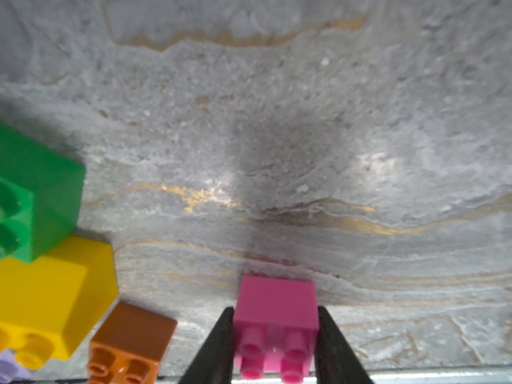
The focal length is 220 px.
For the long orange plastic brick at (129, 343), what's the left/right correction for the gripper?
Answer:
From here, 6.8 centimetres left.
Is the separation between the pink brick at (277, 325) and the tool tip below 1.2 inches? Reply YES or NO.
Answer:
YES
